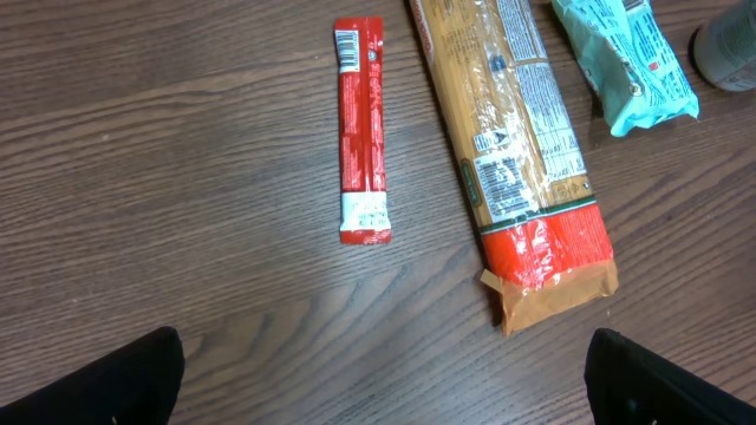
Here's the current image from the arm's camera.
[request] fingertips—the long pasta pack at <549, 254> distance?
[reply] 19 centimeters
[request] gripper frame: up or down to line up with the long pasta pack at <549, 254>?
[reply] down
